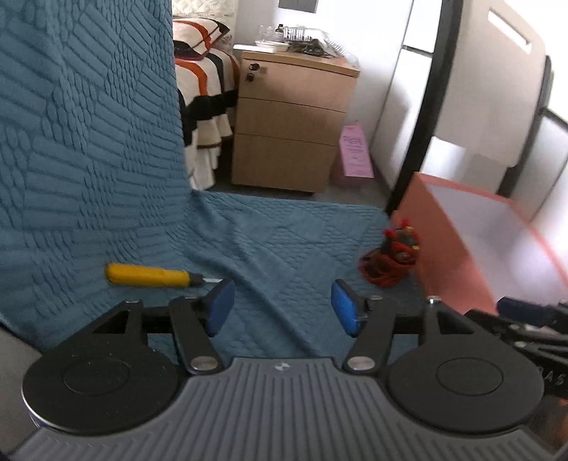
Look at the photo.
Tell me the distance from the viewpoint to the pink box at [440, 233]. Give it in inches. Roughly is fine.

roughly 13 in

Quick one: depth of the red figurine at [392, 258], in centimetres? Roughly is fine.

roughly 33 cm

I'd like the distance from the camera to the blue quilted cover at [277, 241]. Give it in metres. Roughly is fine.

roughly 0.40 m

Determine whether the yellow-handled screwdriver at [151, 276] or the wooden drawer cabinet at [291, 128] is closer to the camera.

the yellow-handled screwdriver

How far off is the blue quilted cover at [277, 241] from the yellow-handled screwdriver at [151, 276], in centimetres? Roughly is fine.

roughly 20 cm

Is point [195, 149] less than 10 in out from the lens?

no

